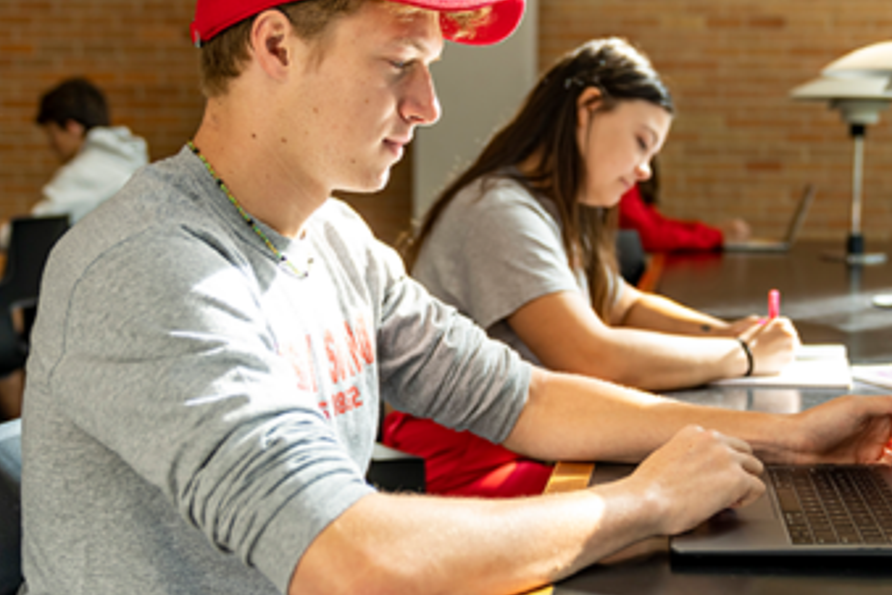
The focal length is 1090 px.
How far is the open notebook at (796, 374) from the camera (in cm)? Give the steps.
Edge pixels: (716, 382), (852, 384)
Actual span: about 21.6 cm
Span in pixels = sqrt((852 - 716)^2 + (384 - 382)^2) = 136 px
Distance = focal length * actual span / span in pixels = 1090 * 21.6 / 136 = 173.1 cm
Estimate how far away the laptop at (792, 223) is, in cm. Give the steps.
Edge pixels: (724, 249), (814, 187)
Actual span: about 40.3 cm
Span in pixels = sqrt((814 - 724)^2 + (249 - 187)^2) = 109 px
Distance = focal length * actual span / span in pixels = 1090 * 40.3 / 109 = 403.0 cm
